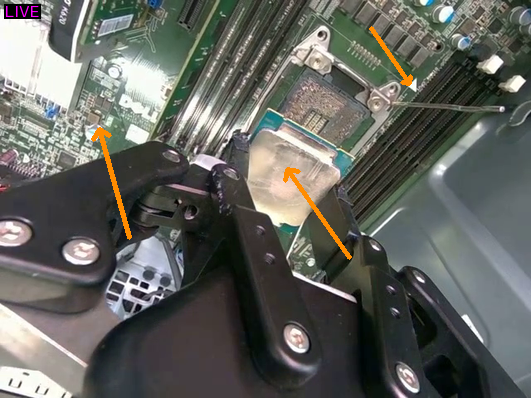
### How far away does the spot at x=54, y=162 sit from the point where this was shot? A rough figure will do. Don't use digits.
Twenty-three centimetres.

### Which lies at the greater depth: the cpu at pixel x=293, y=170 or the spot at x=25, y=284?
The cpu at pixel x=293, y=170.

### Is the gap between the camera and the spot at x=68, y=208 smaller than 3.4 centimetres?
No.

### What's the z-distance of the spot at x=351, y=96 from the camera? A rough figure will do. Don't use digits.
Twenty centimetres.

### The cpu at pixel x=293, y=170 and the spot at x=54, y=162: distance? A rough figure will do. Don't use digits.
Eighteen centimetres.

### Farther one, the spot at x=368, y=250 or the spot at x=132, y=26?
The spot at x=132, y=26.

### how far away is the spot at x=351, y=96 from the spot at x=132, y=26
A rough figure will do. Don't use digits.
Thirteen centimetres.

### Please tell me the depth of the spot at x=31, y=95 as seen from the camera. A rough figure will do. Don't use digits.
Twenty centimetres.

